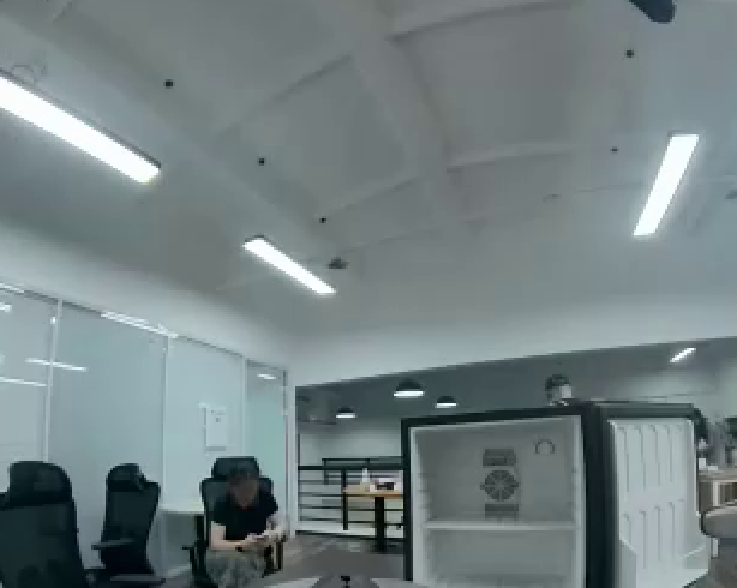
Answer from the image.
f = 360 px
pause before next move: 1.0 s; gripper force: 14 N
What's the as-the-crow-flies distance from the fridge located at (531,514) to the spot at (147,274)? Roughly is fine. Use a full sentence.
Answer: The straight-line distance between the fridge located at (531,514) and the spot at (147,274) is 12ft.
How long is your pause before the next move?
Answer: My pause before the next move is 1.0 s.
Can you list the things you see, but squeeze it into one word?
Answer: Office
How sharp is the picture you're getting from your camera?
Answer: Somewhat soft and blurry.
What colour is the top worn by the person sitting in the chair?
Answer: The seated person's top is black.
